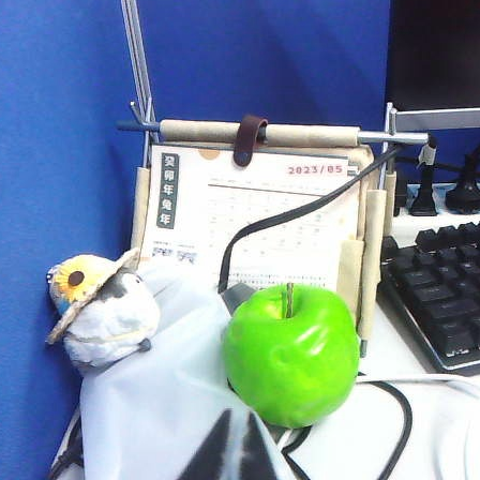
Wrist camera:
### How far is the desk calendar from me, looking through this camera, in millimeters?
about 374 millimetres

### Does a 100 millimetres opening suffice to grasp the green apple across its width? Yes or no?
yes

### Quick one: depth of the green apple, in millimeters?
about 259 millimetres

